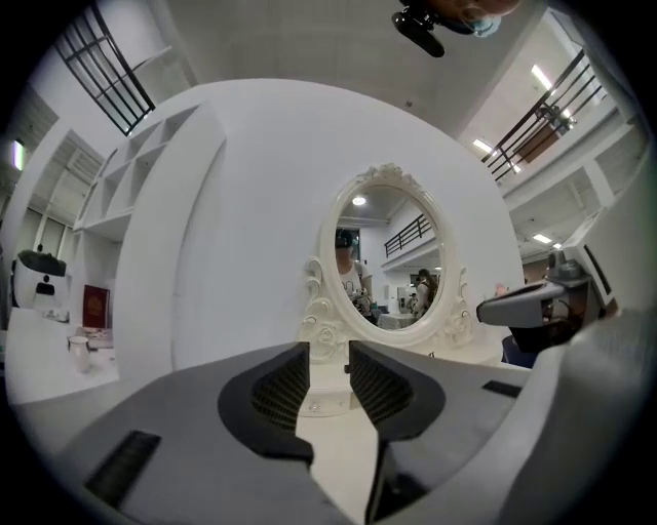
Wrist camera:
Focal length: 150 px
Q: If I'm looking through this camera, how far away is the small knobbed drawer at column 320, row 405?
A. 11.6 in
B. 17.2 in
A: A
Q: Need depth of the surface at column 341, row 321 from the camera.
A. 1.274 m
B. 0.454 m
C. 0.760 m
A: B
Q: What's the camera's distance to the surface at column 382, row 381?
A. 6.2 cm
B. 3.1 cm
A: A
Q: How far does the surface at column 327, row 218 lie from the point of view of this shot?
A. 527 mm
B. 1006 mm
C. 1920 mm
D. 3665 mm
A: A
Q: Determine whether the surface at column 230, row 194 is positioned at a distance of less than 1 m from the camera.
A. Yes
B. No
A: A
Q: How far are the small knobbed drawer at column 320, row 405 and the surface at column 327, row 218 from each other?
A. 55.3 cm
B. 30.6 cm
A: A
